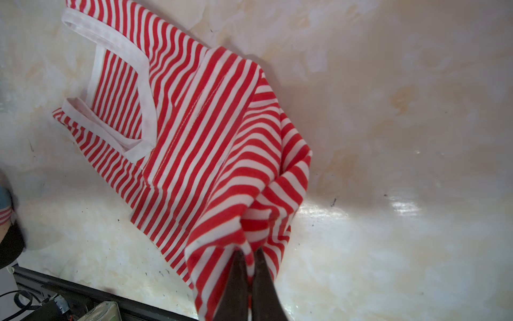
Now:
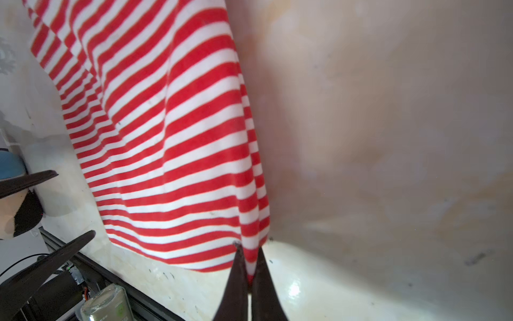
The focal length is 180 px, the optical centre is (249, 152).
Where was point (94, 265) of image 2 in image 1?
[83, 289]
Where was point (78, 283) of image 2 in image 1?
[63, 312]
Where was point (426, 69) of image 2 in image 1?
[297, 115]
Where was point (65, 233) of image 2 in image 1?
[50, 263]
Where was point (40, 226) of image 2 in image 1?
[15, 264]
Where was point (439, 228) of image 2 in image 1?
[316, 188]
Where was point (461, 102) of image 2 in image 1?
[311, 128]
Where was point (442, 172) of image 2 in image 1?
[311, 160]
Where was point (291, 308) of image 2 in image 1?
hidden
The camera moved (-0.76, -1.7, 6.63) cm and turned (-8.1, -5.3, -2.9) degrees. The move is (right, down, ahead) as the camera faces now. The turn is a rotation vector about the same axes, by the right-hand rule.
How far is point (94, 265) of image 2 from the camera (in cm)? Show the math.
Match in image 1: (83, 289)
Lens distortion: small, but non-square pixels can throw off triangulation
Depth by eye ≈ 31.7 cm
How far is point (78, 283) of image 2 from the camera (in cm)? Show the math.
Match in image 1: (63, 312)
Lens distortion: small, but non-square pixels can throw off triangulation
Depth by eye ≈ 32.9 cm
